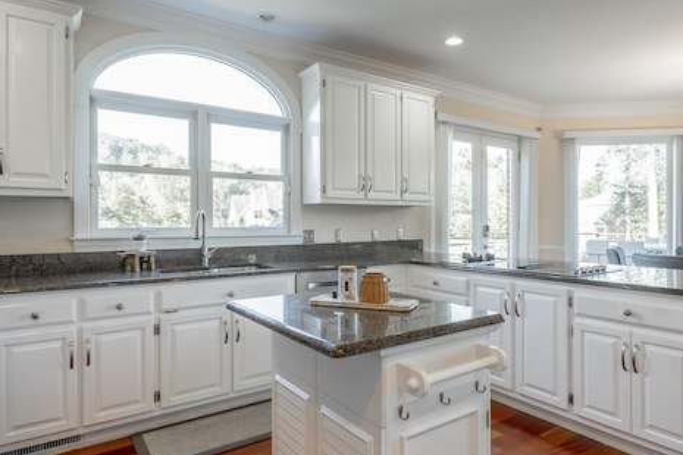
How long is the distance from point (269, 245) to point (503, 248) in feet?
9.53

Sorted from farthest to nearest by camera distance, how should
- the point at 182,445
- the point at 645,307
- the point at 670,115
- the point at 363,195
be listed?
the point at 670,115
the point at 363,195
the point at 182,445
the point at 645,307

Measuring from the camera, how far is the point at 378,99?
3973mm

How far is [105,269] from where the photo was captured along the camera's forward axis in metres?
3.19

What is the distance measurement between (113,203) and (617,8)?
3.61m

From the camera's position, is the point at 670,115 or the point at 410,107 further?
the point at 670,115

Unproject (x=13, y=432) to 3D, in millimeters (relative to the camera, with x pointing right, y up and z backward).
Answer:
(-1611, -1016, -2465)

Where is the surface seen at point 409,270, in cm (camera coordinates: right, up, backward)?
(56, -36, -387)

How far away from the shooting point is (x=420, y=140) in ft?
13.9

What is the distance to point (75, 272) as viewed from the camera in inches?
121

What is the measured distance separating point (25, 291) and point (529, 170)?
16.0ft

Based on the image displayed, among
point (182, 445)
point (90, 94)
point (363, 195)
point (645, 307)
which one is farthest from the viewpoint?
point (363, 195)

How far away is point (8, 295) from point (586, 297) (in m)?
2.97

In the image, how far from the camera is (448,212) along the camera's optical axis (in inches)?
189

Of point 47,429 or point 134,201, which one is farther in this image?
point 134,201

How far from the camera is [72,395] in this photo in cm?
259

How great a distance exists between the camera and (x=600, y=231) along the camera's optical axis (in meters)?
5.62

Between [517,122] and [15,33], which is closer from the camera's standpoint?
[15,33]

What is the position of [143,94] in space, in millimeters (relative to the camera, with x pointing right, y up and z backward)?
(-1330, 896, -3364)

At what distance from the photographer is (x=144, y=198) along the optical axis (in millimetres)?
3393

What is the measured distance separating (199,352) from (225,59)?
2143mm

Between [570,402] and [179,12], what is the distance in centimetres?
353

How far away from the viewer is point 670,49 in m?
3.82
